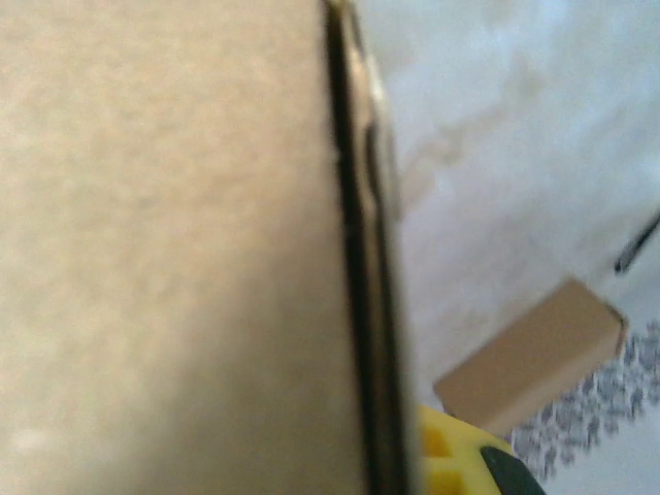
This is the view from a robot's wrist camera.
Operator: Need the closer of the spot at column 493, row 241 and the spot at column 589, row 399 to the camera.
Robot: The spot at column 493, row 241.
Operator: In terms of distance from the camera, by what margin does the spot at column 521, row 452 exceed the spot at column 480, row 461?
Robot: 418 millimeters.
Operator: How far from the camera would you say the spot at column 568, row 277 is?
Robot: 326 millimeters.
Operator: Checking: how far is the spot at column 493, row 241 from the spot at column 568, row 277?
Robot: 154 millimeters.
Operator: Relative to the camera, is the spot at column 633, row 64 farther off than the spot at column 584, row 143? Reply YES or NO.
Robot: NO.
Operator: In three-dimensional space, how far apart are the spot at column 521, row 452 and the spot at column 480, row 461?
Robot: 509 millimeters.
